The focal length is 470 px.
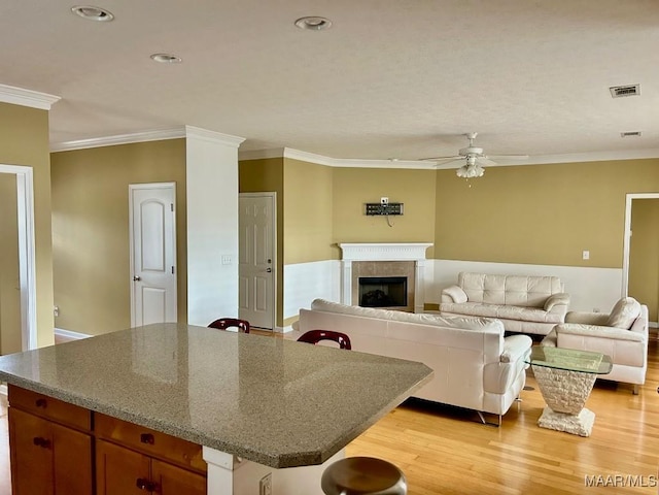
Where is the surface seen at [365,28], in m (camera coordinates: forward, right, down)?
(2.57, 0.19, -1.19)

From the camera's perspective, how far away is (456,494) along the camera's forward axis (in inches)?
112

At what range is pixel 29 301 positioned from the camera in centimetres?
409

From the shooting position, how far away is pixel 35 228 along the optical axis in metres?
4.07

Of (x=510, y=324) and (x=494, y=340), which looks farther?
(x=510, y=324)

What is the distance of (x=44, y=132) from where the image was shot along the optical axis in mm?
4145

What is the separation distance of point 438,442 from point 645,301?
6049mm

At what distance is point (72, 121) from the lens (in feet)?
16.4

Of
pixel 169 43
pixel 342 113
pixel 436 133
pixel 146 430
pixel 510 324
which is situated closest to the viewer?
pixel 146 430

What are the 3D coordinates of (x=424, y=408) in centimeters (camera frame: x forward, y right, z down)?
(421, 85, 144)

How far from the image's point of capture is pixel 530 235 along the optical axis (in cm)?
752

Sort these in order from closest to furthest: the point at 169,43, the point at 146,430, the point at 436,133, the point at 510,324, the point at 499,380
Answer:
the point at 146,430, the point at 169,43, the point at 499,380, the point at 436,133, the point at 510,324

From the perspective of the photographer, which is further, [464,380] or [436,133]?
[436,133]

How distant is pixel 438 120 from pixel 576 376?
2710 millimetres

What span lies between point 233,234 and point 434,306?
400 cm

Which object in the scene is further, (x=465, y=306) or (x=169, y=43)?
(x=465, y=306)

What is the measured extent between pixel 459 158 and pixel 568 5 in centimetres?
355

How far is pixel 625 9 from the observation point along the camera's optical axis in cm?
234

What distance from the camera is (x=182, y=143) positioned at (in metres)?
5.33

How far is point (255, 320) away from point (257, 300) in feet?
1.02

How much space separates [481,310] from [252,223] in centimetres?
360

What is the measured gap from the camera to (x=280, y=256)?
6.94 meters

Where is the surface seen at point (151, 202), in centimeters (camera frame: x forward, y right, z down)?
(563, -212, -53)
